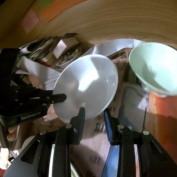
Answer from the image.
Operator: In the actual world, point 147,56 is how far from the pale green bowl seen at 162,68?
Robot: 0.048 meters
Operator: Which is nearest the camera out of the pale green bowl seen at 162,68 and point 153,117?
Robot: point 153,117
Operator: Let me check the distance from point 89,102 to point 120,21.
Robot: 0.233 meters
